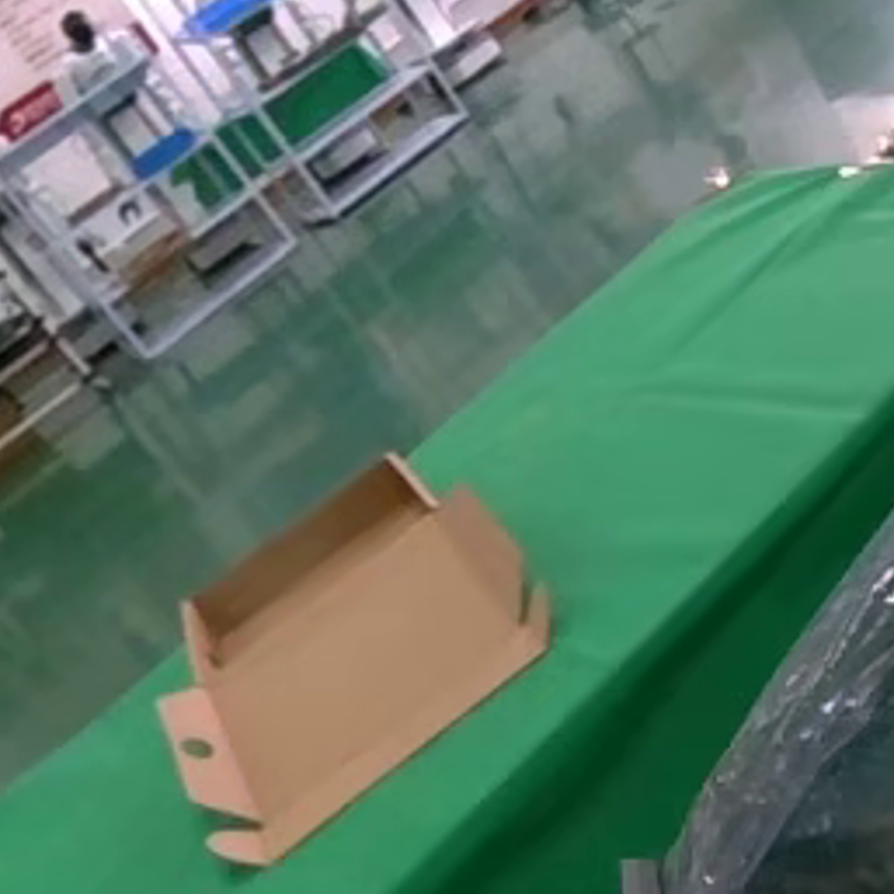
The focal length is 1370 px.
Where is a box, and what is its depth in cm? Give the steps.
Position in the image: (384, 613)
Edge pixels: (181, 770), (494, 526)
Size in the image = √((494 - 181)² + (770 - 526)²) = 397 px
Real size ≈ 29.1 cm
Distance from the camera = focal length · real size / size in the image = 1370 · 29.1 / 397 = 100.4 cm
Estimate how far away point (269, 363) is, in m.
5.48
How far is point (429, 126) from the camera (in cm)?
737.3
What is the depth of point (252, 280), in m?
6.79
